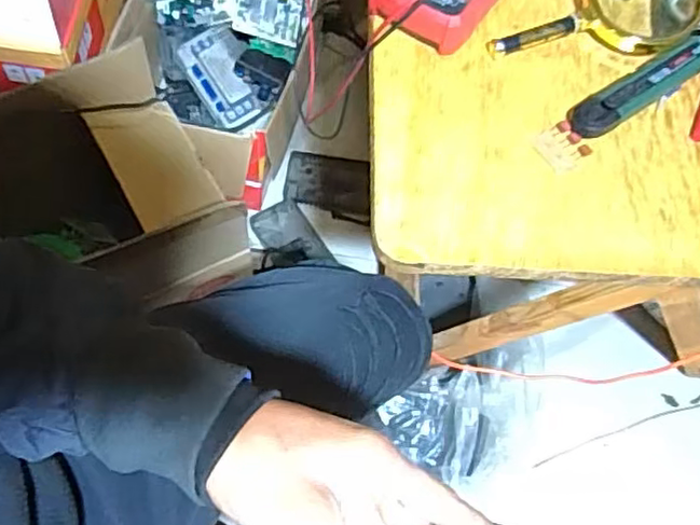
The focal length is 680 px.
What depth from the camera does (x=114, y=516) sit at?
0.460m

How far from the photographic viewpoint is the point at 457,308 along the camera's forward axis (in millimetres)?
1035

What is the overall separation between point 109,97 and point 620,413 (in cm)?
82.5

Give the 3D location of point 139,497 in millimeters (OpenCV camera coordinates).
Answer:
(-152, 169, 467)

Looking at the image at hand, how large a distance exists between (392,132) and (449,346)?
418mm

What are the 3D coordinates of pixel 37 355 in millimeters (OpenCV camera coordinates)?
(-147, 44, 306)

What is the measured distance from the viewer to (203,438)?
0.977 ft

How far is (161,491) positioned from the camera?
473 millimetres

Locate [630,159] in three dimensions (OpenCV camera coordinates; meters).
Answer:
(0.208, -0.076, 0.532)

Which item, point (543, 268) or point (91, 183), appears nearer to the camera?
point (543, 268)

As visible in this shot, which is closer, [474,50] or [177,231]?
[474,50]

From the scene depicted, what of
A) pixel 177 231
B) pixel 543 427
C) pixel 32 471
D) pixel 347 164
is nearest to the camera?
pixel 32 471

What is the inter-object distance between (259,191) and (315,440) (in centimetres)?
80.1

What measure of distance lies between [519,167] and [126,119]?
0.464 m

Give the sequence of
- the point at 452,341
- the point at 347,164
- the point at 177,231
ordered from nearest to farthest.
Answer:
1. the point at 177,231
2. the point at 452,341
3. the point at 347,164

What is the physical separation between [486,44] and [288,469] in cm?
40.2

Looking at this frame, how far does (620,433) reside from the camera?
3.315 feet

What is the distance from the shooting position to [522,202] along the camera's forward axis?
0.504 metres

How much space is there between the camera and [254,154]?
3.258 ft

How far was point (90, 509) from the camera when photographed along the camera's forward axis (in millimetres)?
457

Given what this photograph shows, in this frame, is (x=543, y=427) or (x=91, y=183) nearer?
(x=91, y=183)

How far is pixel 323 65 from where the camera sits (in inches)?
50.99

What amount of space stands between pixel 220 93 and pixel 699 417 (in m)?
0.851
